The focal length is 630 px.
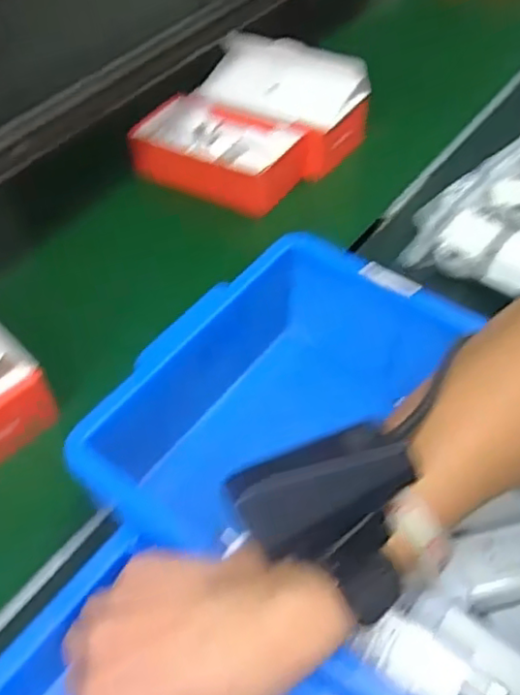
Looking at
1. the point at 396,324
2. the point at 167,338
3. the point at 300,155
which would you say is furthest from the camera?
the point at 300,155

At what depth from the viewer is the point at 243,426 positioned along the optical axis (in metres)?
0.497

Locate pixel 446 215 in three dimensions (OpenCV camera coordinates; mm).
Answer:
(168, -121, 599)

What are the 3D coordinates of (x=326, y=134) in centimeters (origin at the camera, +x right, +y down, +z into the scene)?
(6.9, -23.0, 69.1)

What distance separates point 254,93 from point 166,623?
0.594 m

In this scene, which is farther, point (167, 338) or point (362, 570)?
point (167, 338)

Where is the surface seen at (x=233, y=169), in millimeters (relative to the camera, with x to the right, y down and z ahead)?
(-29, -182, 643)

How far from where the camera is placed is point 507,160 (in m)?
0.624

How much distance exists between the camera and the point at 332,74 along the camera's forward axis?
67.1cm

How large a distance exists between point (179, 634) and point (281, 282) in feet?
0.925

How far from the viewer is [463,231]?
58.2cm

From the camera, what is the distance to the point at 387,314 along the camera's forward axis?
47.0 centimetres

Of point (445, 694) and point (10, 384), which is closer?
point (445, 694)

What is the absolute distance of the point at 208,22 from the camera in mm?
921

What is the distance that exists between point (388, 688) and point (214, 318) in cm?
24.0

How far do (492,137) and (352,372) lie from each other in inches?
14.35

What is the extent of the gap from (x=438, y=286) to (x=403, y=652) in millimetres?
346

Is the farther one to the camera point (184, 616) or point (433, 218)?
point (433, 218)

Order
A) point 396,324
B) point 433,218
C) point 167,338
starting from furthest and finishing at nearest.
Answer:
point 433,218 → point 396,324 → point 167,338

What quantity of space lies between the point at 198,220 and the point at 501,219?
0.369 metres

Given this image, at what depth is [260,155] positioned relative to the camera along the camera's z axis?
2.147ft

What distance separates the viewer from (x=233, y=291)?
443mm

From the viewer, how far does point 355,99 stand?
0.678m
